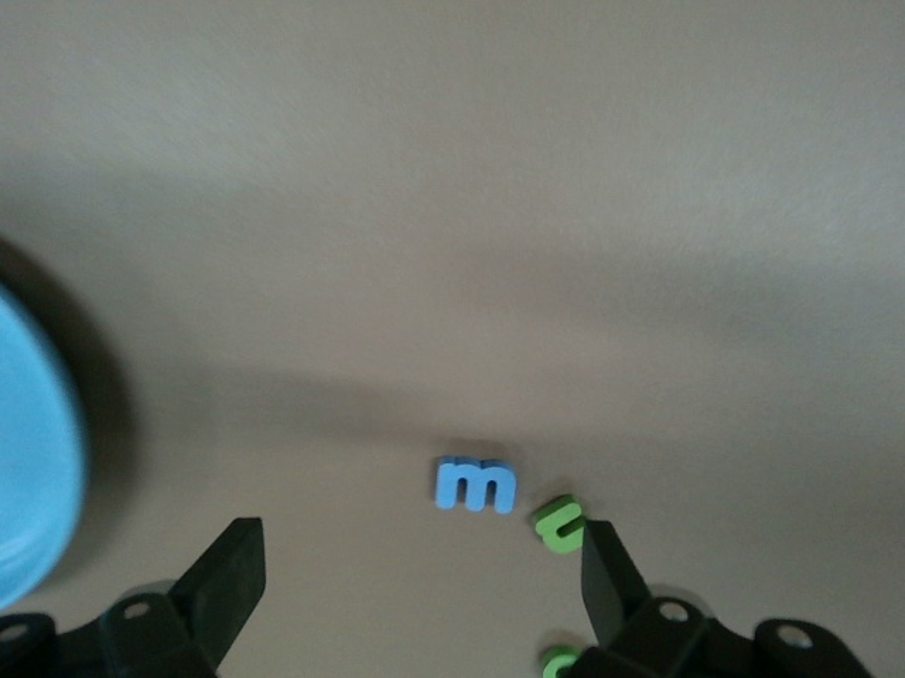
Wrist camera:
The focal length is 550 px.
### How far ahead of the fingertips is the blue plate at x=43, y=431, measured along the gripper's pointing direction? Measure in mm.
88

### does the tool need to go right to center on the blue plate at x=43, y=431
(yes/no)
no

